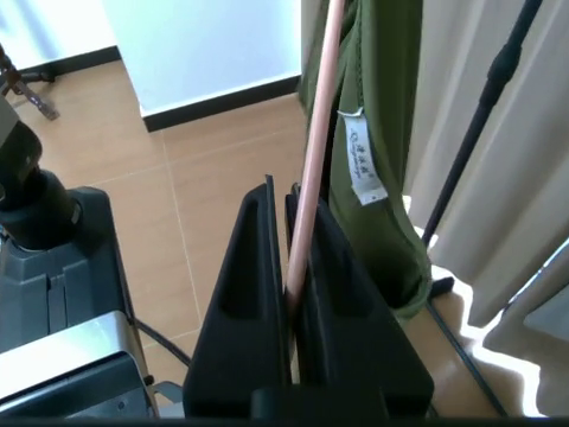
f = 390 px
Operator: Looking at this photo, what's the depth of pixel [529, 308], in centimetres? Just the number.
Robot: 93.0
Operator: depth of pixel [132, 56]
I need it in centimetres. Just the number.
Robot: 166.1
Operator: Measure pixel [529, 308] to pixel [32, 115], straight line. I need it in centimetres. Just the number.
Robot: 250.7
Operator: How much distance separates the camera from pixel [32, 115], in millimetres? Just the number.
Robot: 2124
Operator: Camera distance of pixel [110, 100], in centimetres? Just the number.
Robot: 215.7
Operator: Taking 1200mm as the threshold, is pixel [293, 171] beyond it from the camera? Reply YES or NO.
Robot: YES.
